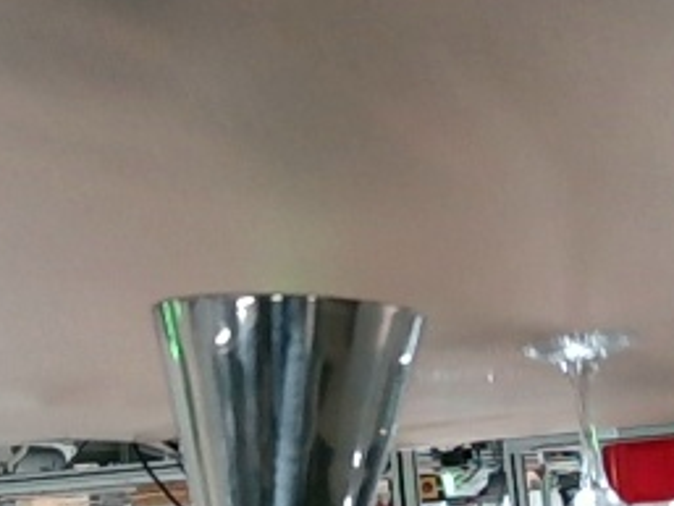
Question: Between the spot at pixel (402, 69) and the spot at pixel (643, 247), which is further from where the shot was taken?
[A] the spot at pixel (643, 247) [B] the spot at pixel (402, 69)
Answer: [A] the spot at pixel (643, 247)

Question: What's the camera's distance to the spot at pixel (578, 19)?
[A] 7.9 centimetres [B] 17.2 centimetres [C] 37.5 centimetres [D] 81.9 centimetres
Answer: [B] 17.2 centimetres

Question: Give the depth of the spot at pixel (672, 150) relative to the camera.
[A] 37.5 centimetres [B] 24.8 centimetres
Answer: [B] 24.8 centimetres

Question: What's nearer the camera in this picture, the spot at pixel (287, 203) or the spot at pixel (61, 391)?
[A] the spot at pixel (61, 391) [B] the spot at pixel (287, 203)
Answer: [B] the spot at pixel (287, 203)

Question: what is distance of the spot at pixel (111, 391) to the camera
[A] 64.4 centimetres [B] 30.9 centimetres
Answer: [A] 64.4 centimetres

